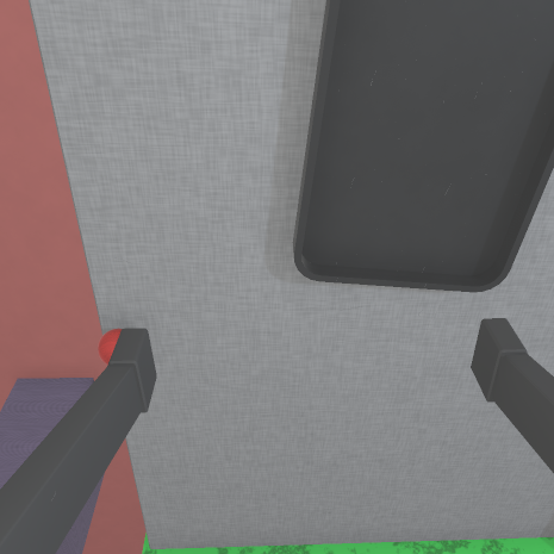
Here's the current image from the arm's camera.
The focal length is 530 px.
Is the tray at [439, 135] left or right of the robot hand? -> Should be right.
Determine the left-right offset of the point at [375, 240] from the fingertips. Use cm. A rough figure will do. -> Estimate: 8 cm right.
would 20 cm of forward travel leave the gripper short of the tray
True or false? -> true
Which way is the point at [94, 66] from the gripper, left or right? -> From what I can see, left.
Would moving the gripper 20 cm in its pointing direction leave it still before the point at [388, 35]? True or false? -> true
Along the approach axis only, how far from the fingertips to the point at [94, 66], in cm? A rough figure will do. -> The point at [94, 66]: 31 cm.
Which way should I jog the tool to line it up with the point at [388, 35], left or right? -> Right!
